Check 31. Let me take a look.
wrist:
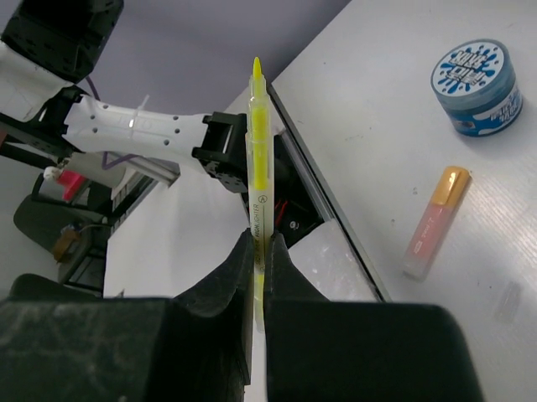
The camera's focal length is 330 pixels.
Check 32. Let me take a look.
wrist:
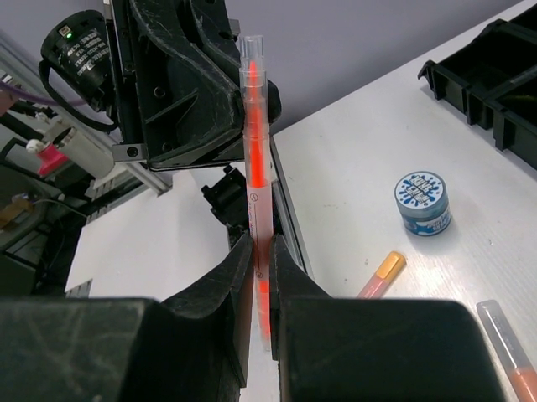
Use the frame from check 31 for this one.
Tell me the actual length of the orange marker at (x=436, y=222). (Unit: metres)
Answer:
0.119
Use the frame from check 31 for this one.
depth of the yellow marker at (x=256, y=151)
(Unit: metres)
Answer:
0.112
